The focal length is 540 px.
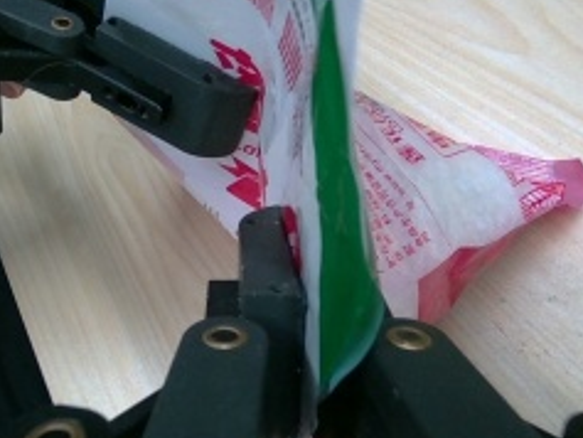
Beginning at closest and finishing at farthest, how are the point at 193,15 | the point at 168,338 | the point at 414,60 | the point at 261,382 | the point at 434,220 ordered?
the point at 261,382, the point at 193,15, the point at 434,220, the point at 168,338, the point at 414,60

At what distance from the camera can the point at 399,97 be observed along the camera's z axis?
235mm

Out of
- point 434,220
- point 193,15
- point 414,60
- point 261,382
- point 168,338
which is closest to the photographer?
point 261,382

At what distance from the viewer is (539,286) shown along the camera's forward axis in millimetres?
184

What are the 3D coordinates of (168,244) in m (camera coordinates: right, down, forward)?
(-0.053, 0.011, 0.226)

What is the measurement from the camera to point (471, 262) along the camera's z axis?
0.546ft

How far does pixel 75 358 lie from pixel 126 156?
3.90 inches

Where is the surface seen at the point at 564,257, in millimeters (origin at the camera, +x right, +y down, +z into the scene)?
(90, 13, 187)

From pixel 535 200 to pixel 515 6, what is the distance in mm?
113

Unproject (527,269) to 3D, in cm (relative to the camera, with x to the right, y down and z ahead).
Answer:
(7.8, 1.7, 18.7)

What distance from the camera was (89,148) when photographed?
0.867 ft

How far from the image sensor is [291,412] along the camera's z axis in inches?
3.21

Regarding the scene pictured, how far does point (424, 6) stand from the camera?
0.257 m

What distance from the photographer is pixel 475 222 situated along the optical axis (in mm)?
165

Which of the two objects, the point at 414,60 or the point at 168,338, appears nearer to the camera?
the point at 168,338

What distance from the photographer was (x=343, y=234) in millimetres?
68

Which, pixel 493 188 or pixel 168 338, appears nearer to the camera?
pixel 493 188

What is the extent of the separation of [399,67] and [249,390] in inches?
8.21

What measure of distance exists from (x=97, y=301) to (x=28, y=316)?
0.112 ft

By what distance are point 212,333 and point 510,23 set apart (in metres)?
0.223

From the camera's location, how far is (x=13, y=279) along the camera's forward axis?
235 millimetres

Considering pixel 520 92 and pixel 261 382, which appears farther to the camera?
pixel 520 92

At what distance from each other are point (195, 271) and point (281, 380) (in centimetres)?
14.1
